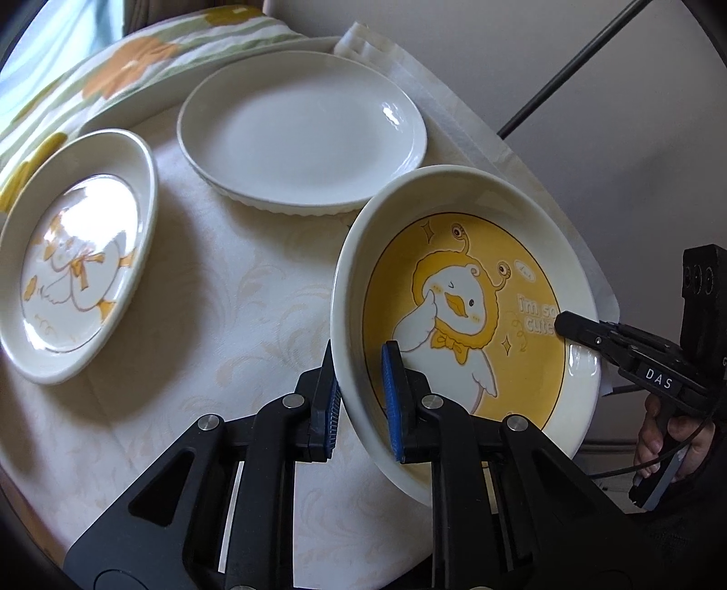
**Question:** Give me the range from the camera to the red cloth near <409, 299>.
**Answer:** not in this picture

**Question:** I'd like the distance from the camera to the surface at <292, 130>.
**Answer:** 18.1 centimetres

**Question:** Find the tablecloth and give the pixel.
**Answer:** <218, 282>

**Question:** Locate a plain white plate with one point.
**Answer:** <302, 132>

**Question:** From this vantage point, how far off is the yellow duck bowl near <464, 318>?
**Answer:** 14.5 centimetres

